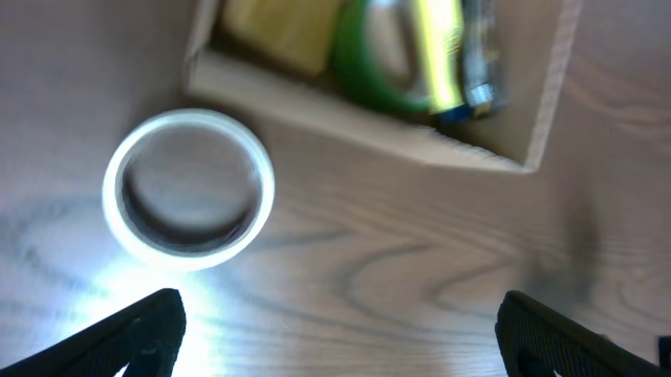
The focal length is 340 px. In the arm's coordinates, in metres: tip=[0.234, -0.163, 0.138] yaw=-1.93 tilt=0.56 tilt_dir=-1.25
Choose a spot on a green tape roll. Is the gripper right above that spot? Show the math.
Green tape roll: at (369, 88)
Where the gripper would land: (238, 213)
Gap right in the picture ~ 0.077 m
Gap up in the picture ~ 0.083 m
Picture right, in the arm's axes = (cos(yaw), sin(yaw)) = (cos(-1.93), sin(-1.93)) = (-0.352, -0.936)
Picture up, in the arm's axes = (-sin(yaw), cos(yaw)) = (0.936, -0.352)
Move = gap right * picture right + gap up * picture up = 0.077 * (-0.352, -0.936) + 0.083 * (0.936, -0.352) = (0.051, -0.101) m
New position = tip + move = (0.234, -0.163) + (0.051, -0.101) = (0.285, -0.264) m
Distance to move = sqrt(0.051**2 + (-0.101)**2) = 0.113 m
Lined up (within 0.02 m)? 0.113 >= 0.02, so no
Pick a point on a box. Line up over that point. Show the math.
Box: at (497, 142)
Where the gripper would land: (238, 213)
Gap right in the picture ~ 0.146 m
Gap up in the picture ~ 0.049 m
Picture right, in the arm's axes = (cos(yaw), sin(yaw)) = (cos(-1.93), sin(-1.93)) = (-0.352, -0.936)
Picture up, in the arm's axes = (-sin(yaw), cos(yaw)) = (0.936, -0.352)
Move = gap right * picture right + gap up * picture up = 0.146 * (-0.352, -0.936) + 0.049 * (0.936, -0.352) = (-0.006, -0.154) m
New position = tip + move = (0.234, -0.163) + (-0.006, -0.154) = (0.228, -0.317) m
Distance to move = sqrt((-0.006)**2 + (-0.154)**2) = 0.154 m
Lined up already (within 0.02 m)? 0.154 >= 0.02, so no
